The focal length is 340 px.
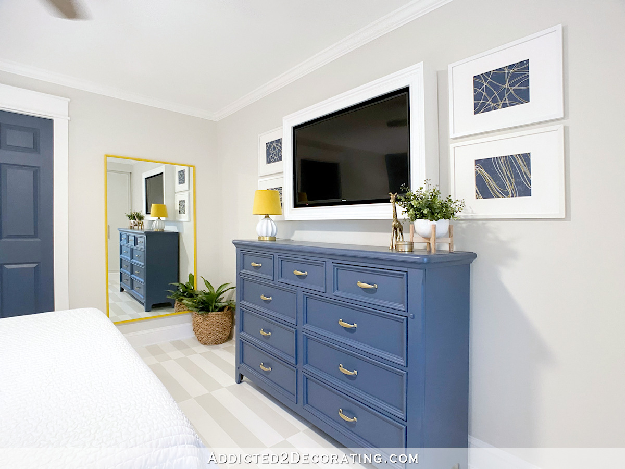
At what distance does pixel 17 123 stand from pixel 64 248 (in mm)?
1112

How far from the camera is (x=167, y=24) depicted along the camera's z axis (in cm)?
222

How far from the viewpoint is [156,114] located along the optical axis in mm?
3586

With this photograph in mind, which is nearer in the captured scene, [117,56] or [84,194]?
[117,56]

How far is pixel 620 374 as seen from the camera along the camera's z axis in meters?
1.37

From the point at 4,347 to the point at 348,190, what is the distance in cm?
190

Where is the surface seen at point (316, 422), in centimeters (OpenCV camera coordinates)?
(2, 111, 198)

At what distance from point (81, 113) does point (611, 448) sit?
14.2ft

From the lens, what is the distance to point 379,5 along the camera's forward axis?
202 centimetres

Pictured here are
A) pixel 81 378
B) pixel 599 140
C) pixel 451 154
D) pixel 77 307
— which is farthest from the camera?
pixel 77 307

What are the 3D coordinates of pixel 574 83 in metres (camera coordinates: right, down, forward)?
(1.14, -0.66, 1.46)

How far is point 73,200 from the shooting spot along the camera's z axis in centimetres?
312

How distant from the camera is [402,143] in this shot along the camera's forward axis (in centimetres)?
192

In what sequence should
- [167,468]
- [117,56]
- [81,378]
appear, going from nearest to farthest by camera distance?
[167,468], [81,378], [117,56]

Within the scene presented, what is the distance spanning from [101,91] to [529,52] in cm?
350

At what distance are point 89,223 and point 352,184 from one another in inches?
102

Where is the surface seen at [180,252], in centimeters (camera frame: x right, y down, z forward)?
(-146, 20, 372)

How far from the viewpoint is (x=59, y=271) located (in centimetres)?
302

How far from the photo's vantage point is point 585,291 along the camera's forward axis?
145 cm

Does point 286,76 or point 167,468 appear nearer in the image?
point 167,468

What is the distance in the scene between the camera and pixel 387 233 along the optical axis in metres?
2.18

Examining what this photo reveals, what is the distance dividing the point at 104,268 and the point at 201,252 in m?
0.98

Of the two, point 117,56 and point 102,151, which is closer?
point 117,56
